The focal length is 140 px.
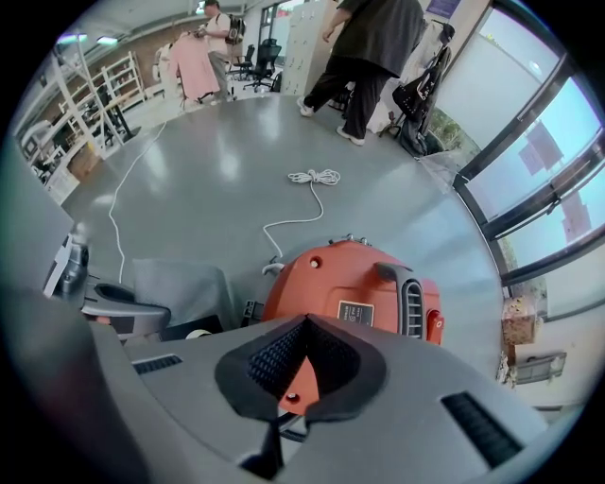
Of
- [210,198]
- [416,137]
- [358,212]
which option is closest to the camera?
[210,198]

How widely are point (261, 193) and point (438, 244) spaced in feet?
4.019

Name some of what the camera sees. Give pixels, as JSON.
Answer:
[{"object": "coiled cord", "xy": [316, 176]}]

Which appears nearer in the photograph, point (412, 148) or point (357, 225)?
point (357, 225)

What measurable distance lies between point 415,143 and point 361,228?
1535 millimetres

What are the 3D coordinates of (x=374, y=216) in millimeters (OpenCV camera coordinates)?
(391, -163, 766)

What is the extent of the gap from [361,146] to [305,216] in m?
0.978

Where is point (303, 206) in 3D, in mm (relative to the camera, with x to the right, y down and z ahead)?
(-12, -185, 683)

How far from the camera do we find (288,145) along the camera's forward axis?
2.828 ft

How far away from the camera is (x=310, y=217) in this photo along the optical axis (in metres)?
0.666

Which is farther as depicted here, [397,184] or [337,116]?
[337,116]

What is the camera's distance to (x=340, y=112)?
4.460 feet

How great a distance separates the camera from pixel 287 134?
917 mm

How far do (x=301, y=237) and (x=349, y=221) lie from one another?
271mm

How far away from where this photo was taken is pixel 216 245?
52.9 centimetres

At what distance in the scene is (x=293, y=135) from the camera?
3.033 feet

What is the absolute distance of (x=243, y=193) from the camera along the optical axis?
64.5 cm

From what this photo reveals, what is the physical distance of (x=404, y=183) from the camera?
994 millimetres
